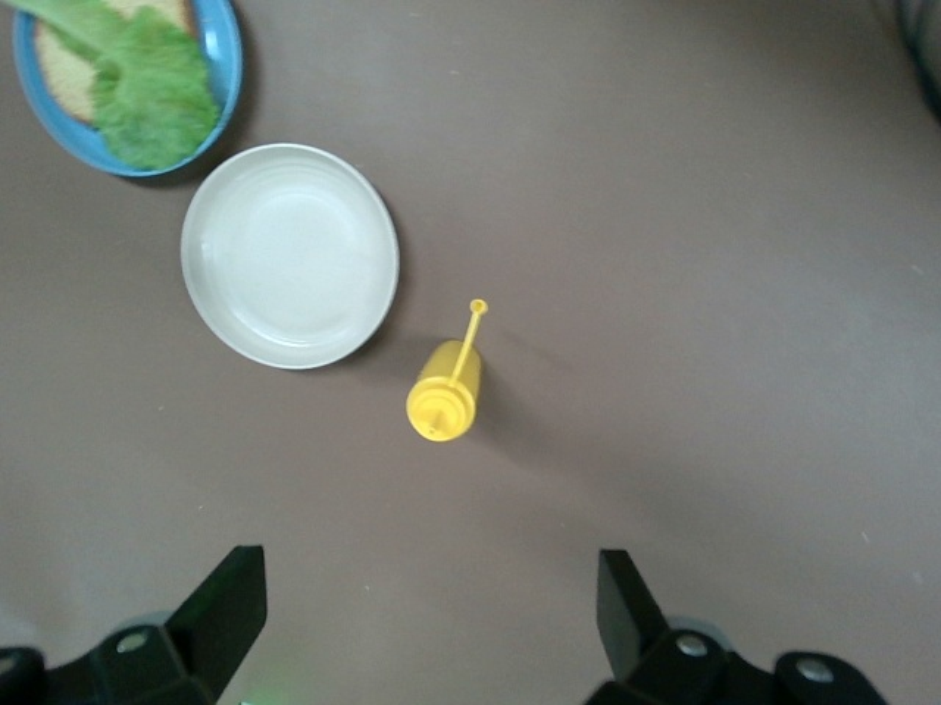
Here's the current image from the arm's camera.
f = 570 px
What lateral and vertical jog brings the TCP onto the line toward the cream plate at column 288, row 253?
left: 6.2 in / up: 4.4 in

What is the distance between the camera and the cream plate at column 288, row 253?
20.6 in

